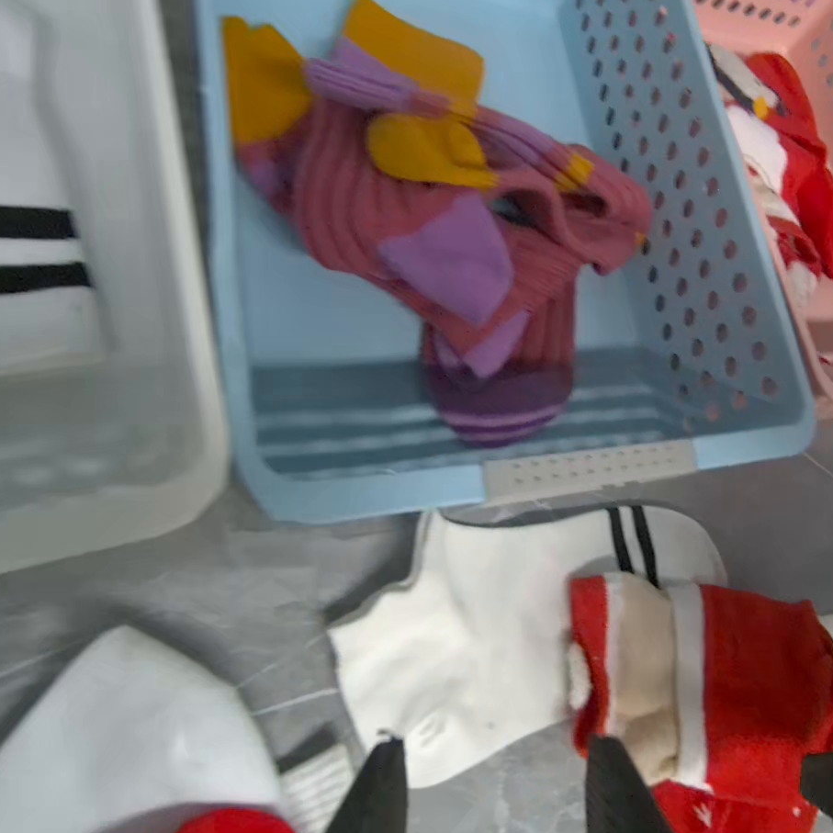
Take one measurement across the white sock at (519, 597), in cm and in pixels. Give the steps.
True span ≈ 14.5 cm
Edge pixels: (360, 738), (623, 507)
Apparent span = √((623 − 360)² + (738 − 507)²) = 350 px
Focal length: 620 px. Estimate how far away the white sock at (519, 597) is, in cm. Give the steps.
Distance from the camera = focal length × true span ÷ apparent span = 620 × 14.5 ÷ 350 = 25.7 cm
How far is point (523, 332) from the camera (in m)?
0.285
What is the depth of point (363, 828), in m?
0.070
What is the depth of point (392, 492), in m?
0.168
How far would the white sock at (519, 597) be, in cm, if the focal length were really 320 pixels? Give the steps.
Distance from the camera = focal length × true span ÷ apparent span = 320 × 14.5 ÷ 350 = 13.3 cm
